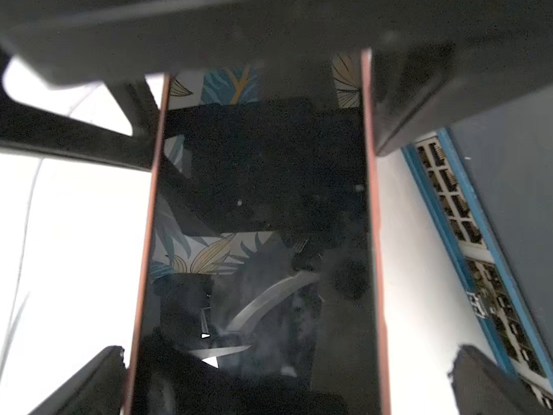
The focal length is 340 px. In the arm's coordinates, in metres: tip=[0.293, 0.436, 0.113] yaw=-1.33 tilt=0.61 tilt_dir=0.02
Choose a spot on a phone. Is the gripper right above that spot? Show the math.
Phone: pixel (257, 391)
Spot straight below the gripper: (290, 363)
Gap right in the picture ≈ -0.009 m
Gap up in the picture ≈ -0.004 m
Picture right, in the arm's axes = (cos(yaw), sin(yaw)) = (cos(-1.33), sin(-1.33)) = (0.238, -0.971)
Picture up, in the arm's axes = (-sin(yaw), cos(yaw)) = (0.971, 0.238)
Move = gap right × picture right + gap up × picture up = -0.009 × (0.238, -0.971) + (-0.004) × (0.971, 0.238) = (-0.006, 0.008) m
Goal = tip + move = (0.293, 0.436) + (-0.006, 0.008) = (0.287, 0.444) m
Length of the move = √((-0.006)² + 0.008²) = 0.010 m
Lined up (within 0.02 m)? 0.010 < 0.02, so yes
